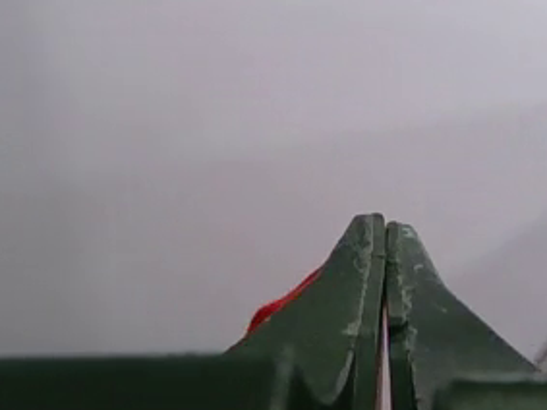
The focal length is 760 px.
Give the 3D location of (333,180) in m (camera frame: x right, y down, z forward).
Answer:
(0.080, -0.032, 0.989)

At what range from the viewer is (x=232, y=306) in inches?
41.58

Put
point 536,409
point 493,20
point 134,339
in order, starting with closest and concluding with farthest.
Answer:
1. point 536,409
2. point 493,20
3. point 134,339

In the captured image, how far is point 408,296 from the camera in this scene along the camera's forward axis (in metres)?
0.100

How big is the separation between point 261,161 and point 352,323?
2.851 feet

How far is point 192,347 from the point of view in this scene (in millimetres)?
1078

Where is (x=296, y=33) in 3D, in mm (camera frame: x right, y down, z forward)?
(28, -202, 884)

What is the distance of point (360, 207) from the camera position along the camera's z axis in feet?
3.337

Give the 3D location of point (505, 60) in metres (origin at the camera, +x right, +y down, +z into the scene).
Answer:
(0.304, -0.188, 0.950)

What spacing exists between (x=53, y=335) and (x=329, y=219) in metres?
0.378

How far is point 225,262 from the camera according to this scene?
3.344ft

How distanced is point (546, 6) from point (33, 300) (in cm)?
74.4

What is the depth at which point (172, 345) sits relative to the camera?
1.070 m

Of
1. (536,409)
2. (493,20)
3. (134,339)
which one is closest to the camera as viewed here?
(536,409)

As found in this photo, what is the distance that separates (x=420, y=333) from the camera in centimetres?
8.8

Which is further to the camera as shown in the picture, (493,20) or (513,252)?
(513,252)

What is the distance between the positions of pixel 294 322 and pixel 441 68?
2.921 ft

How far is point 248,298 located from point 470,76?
0.423 meters

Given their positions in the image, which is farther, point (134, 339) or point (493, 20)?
point (134, 339)

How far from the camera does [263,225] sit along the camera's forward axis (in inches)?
39.49

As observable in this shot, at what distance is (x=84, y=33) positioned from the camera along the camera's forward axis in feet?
2.763

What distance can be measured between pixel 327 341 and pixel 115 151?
0.854 metres
